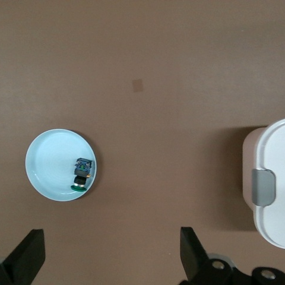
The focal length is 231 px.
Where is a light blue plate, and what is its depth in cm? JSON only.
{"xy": [46, 158], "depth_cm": 59.1}
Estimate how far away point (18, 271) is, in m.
0.115
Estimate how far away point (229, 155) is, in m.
0.546
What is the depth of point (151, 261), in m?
0.594
